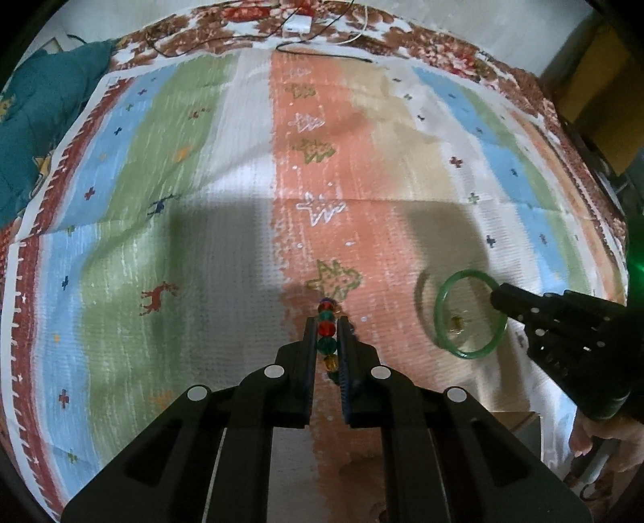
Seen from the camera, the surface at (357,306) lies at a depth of 183 millimetres.
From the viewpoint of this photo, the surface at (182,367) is 141 millimetres away.
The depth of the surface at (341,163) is 234 millimetres.
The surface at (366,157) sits 246 millimetres from the camera.
